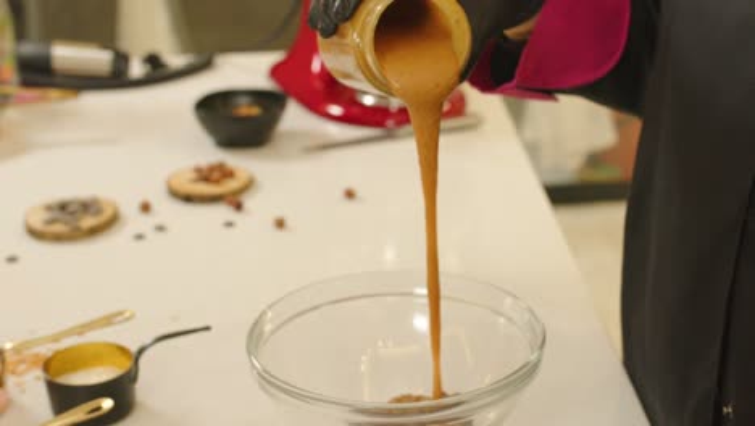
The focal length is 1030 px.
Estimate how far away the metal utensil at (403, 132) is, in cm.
178.6
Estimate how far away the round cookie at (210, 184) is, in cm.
156.7
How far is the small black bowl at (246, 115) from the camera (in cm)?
173.0
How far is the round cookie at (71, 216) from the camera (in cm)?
144.4
